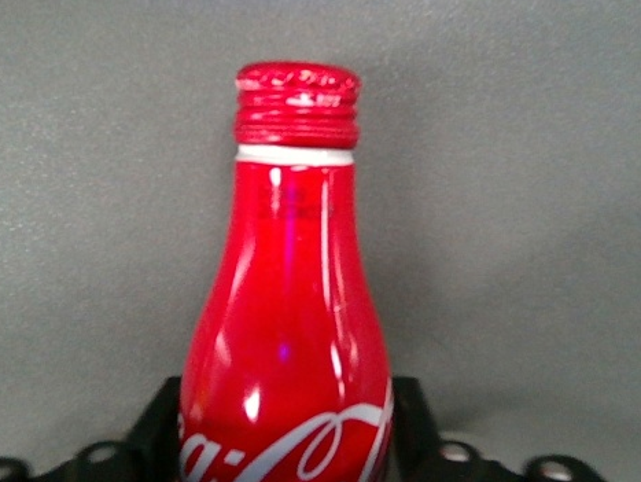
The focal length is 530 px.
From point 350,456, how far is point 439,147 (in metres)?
0.082

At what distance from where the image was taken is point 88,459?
0.341 ft

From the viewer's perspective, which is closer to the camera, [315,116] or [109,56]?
[315,116]

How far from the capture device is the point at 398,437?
0.440ft

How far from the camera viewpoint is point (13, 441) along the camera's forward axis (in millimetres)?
159

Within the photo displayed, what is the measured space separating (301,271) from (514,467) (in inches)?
4.05

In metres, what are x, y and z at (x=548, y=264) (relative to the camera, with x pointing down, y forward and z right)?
(0.006, 0.149, 0.064)

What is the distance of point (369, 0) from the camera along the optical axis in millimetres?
136

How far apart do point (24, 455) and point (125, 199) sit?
0.277 feet

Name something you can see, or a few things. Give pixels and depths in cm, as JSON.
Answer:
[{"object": "bottle", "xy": [287, 371], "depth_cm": 10.3}]

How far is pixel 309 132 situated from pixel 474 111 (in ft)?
0.188

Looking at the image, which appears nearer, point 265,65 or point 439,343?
point 265,65

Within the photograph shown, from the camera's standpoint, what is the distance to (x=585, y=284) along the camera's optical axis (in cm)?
15.0

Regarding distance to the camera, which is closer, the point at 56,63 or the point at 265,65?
the point at 265,65

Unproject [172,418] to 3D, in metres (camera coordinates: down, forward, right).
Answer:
(0.043, 0.130, -0.036)

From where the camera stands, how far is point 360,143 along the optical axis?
0.143m

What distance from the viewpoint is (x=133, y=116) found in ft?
0.465

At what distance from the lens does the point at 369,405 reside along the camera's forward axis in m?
0.110
